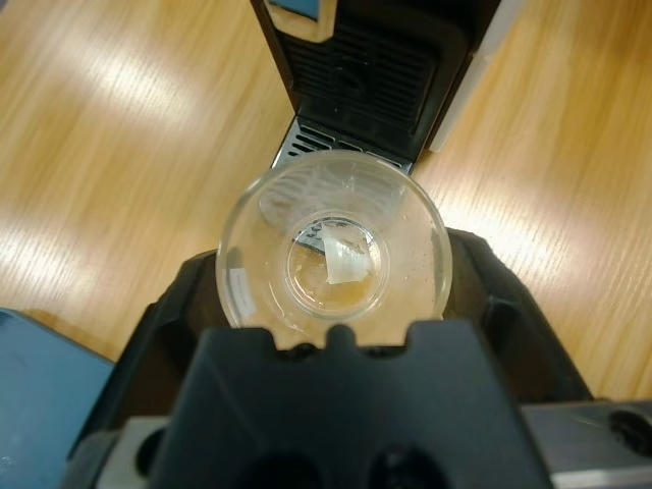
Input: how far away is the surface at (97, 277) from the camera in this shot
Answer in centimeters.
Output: It's about 22.0 centimeters away.
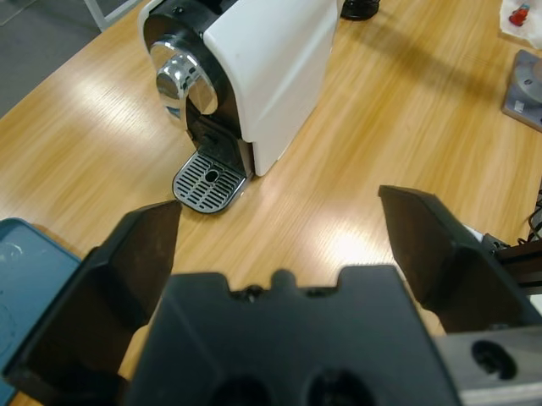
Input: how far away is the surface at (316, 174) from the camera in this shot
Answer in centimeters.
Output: It's about 38.1 centimeters away.
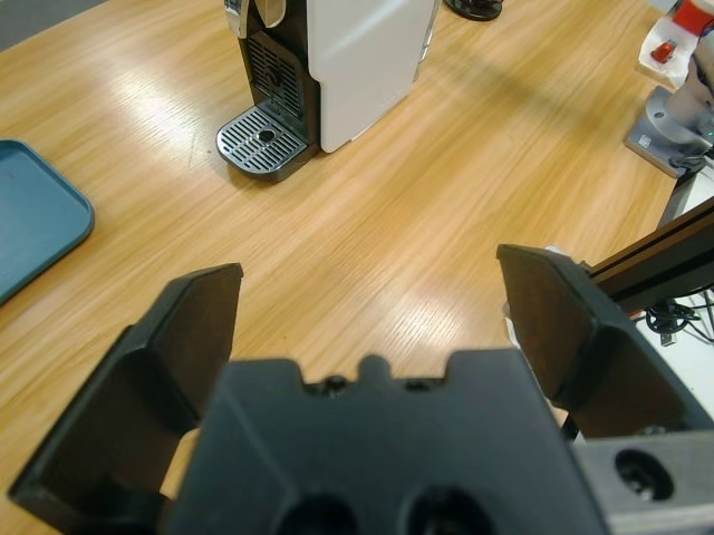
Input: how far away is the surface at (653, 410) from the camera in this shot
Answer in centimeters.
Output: It's about 6.4 centimeters away.
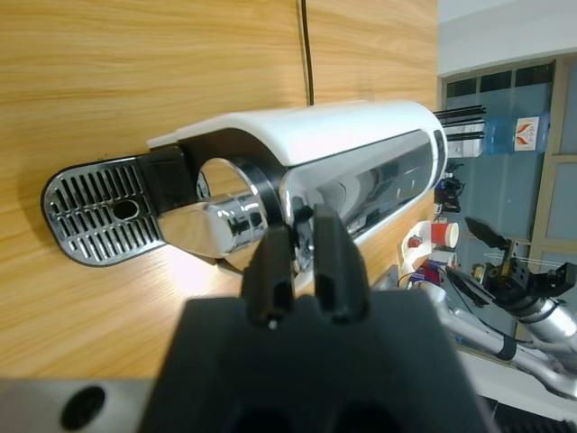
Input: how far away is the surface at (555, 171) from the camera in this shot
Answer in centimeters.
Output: It's about 217.6 centimeters away.
